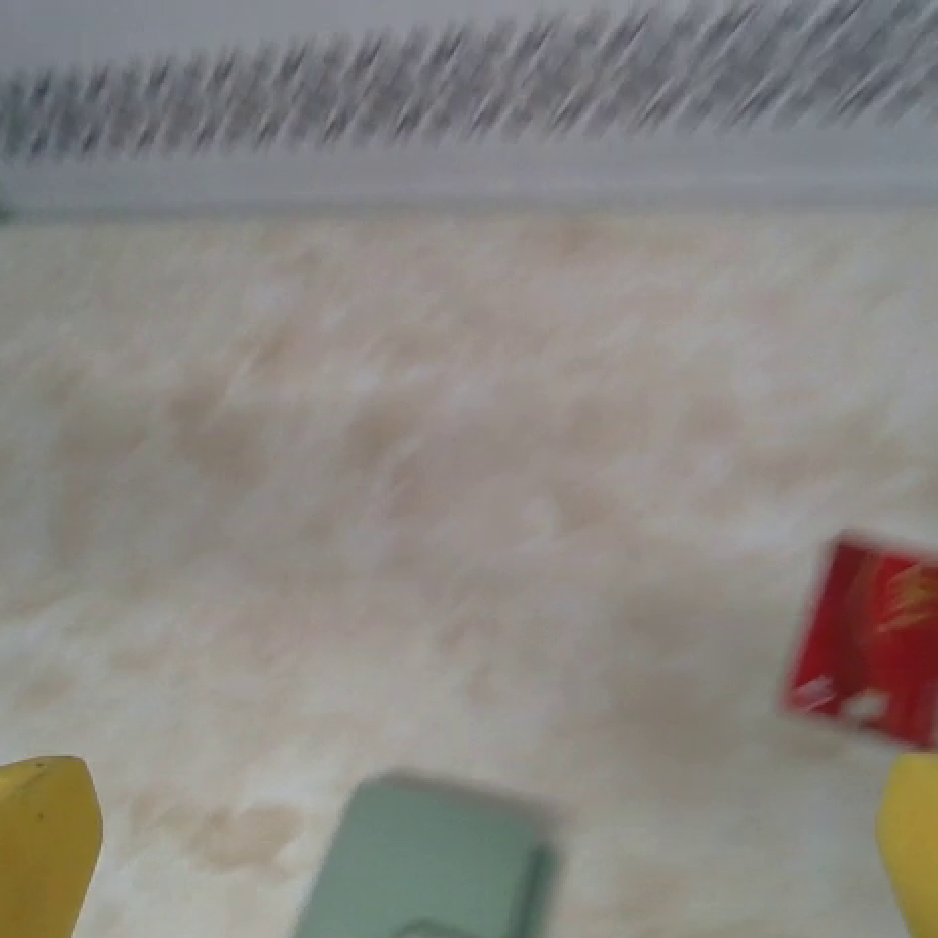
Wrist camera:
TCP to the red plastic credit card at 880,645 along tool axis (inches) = 7.1
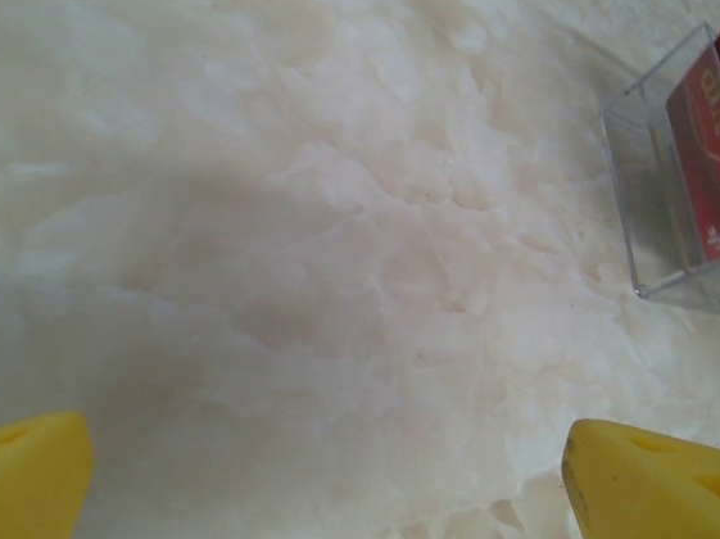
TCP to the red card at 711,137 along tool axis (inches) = 5.6
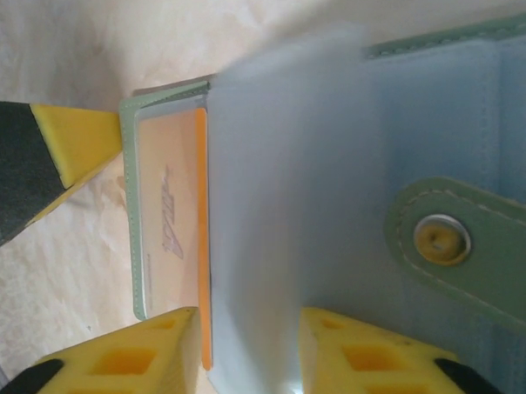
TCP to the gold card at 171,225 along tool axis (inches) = 2.1
